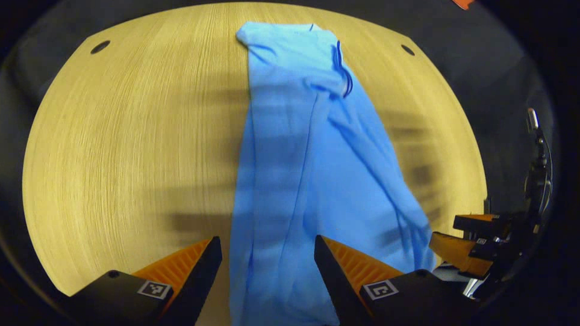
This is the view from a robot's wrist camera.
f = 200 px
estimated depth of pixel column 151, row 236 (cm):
16.9
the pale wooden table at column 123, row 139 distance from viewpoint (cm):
19.0
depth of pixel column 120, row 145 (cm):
18.7
